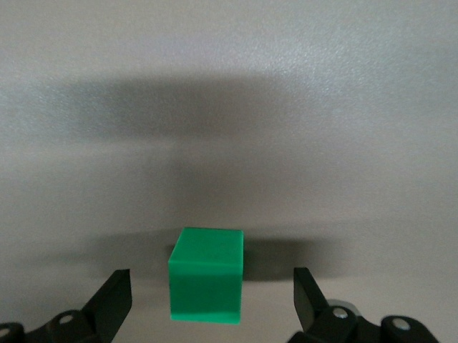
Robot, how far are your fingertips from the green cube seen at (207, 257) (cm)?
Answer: 3.5
